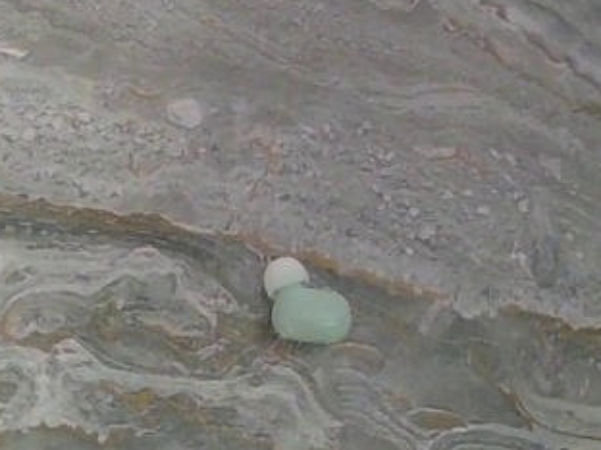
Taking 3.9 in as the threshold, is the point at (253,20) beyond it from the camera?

Yep

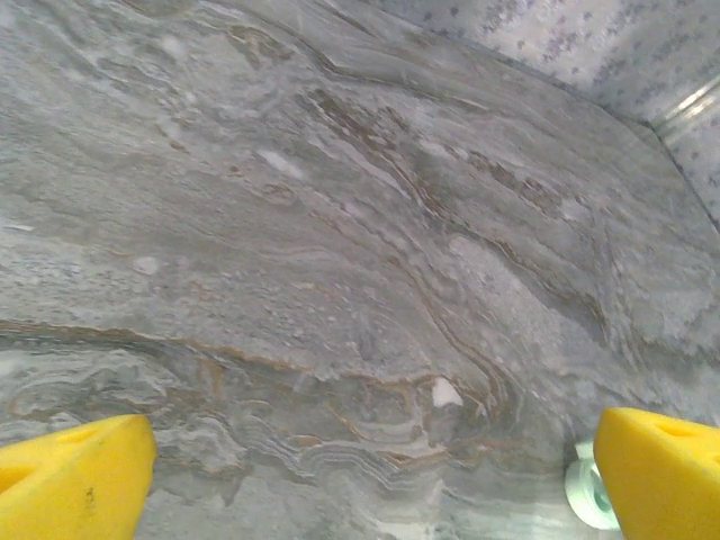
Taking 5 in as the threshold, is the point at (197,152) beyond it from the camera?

Yep

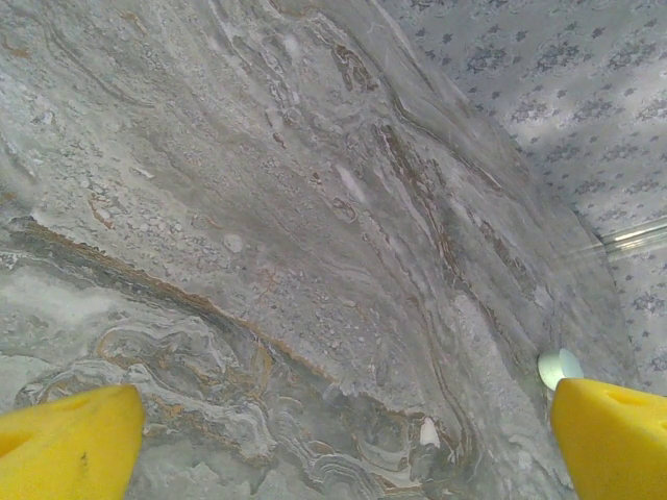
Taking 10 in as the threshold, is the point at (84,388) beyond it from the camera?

Nope

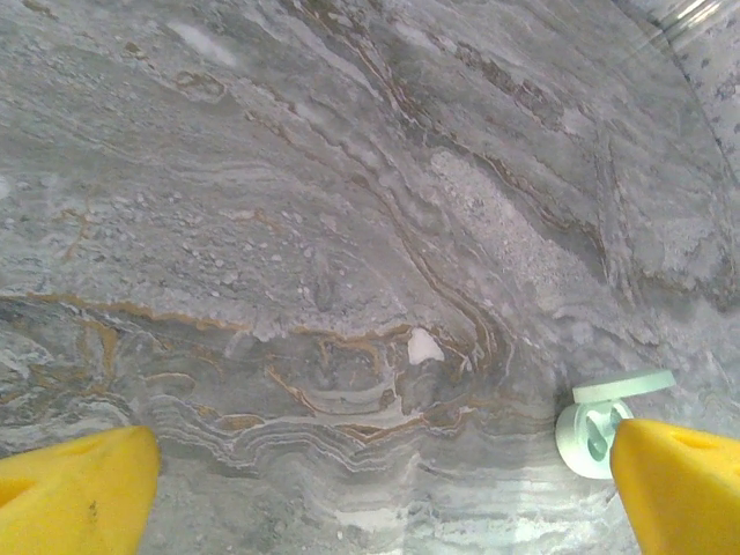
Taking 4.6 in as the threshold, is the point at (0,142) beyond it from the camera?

Yep

